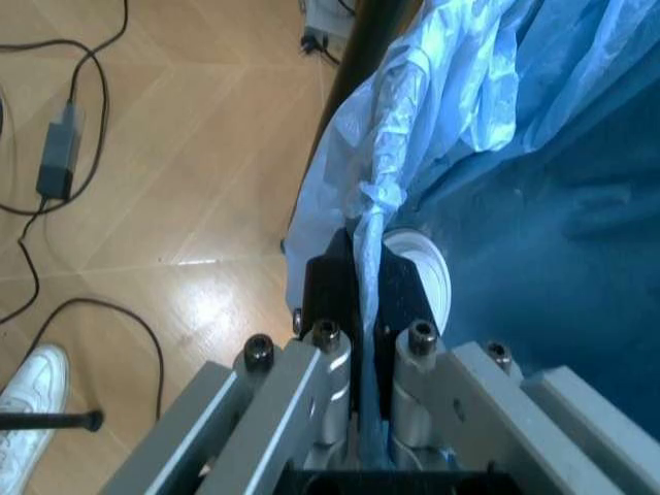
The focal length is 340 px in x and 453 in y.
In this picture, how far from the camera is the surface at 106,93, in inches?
~30.8in
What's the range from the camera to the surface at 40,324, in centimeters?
~68.2cm
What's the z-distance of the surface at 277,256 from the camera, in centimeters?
~81.2cm
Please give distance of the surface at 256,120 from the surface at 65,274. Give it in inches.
~19.8in
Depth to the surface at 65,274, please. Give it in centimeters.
~70.6cm
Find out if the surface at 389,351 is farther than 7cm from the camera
yes
